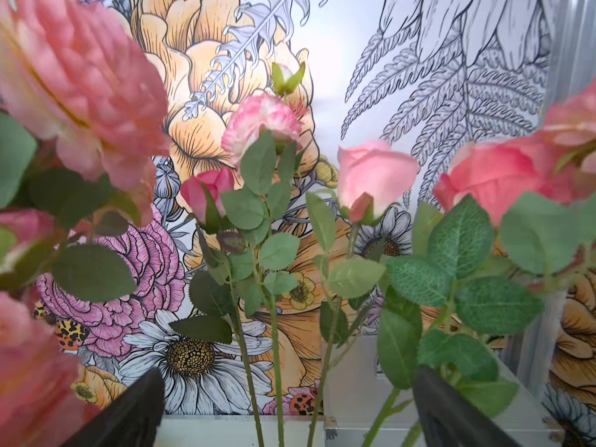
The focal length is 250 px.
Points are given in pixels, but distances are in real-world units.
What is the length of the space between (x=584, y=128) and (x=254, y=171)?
19.7 cm

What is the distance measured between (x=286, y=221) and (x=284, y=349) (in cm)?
22.7

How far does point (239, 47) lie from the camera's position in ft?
1.106

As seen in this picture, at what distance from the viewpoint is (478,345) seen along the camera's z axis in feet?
0.477

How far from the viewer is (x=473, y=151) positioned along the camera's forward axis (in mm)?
177

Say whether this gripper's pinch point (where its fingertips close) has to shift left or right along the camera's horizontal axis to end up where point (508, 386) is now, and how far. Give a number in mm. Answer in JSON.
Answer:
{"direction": "right", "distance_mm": 121}

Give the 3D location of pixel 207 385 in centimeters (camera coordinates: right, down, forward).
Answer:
(-18.4, 30.7, 48.7)

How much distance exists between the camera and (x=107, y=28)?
0.090m

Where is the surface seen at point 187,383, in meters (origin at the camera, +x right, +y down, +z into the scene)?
(-0.227, 0.305, 0.489)

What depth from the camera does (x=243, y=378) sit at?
475mm

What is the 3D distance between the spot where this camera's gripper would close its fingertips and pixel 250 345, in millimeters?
405

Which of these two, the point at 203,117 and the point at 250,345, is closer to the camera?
the point at 203,117

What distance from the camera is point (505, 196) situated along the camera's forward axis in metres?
0.159

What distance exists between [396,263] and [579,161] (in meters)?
0.109

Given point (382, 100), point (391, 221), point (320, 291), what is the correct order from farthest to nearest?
point (320, 291) > point (391, 221) > point (382, 100)

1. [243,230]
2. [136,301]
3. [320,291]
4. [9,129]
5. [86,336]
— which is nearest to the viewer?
[9,129]

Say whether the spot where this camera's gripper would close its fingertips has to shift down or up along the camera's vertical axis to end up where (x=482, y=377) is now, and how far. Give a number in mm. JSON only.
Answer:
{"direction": "down", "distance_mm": 28}

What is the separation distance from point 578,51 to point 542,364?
0.385 meters

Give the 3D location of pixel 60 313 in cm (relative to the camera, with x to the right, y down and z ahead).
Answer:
(-47.0, 16.5, 46.5)

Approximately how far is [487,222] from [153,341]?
54.7 cm

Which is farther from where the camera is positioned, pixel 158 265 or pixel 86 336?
pixel 86 336

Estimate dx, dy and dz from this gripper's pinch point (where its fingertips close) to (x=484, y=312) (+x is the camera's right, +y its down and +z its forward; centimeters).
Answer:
(11.1, -0.6, 5.4)

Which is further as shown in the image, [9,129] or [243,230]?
[243,230]

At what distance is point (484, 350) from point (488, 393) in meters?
0.023

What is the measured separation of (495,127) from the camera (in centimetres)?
34.2

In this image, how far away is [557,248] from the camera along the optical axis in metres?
0.130

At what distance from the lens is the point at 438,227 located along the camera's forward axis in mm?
176
